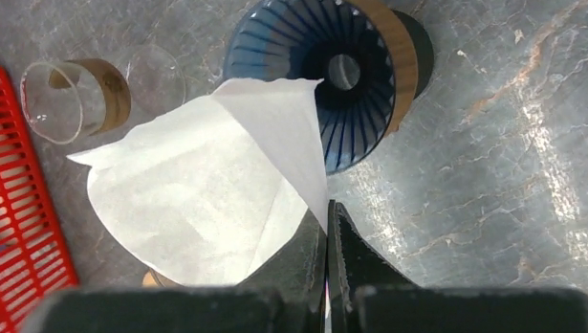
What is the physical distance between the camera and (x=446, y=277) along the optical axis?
1.383 ft

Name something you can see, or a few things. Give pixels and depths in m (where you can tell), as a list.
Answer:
- white coffee filter [187,199]
- blue dripper [289,41]: 0.234 m

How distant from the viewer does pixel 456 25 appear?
345 millimetres

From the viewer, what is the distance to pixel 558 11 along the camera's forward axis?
310mm

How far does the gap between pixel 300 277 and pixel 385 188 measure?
34.9 centimetres

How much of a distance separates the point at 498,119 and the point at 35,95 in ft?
1.400

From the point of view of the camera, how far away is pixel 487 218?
1.263ft

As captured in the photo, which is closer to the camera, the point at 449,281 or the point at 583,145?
the point at 583,145

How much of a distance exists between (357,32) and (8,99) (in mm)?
552

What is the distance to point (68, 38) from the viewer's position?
52.8 centimetres

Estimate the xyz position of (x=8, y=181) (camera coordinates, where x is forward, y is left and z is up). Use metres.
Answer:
(0.573, 0.372, -0.019)

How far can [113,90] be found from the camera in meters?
0.398

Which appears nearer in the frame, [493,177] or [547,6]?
[547,6]

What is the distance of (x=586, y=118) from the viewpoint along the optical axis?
324 mm

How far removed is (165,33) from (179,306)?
1.574 feet

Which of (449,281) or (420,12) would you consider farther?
(449,281)

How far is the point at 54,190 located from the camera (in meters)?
0.632

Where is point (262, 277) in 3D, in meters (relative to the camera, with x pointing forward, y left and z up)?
(0.083, 0.006, -0.022)
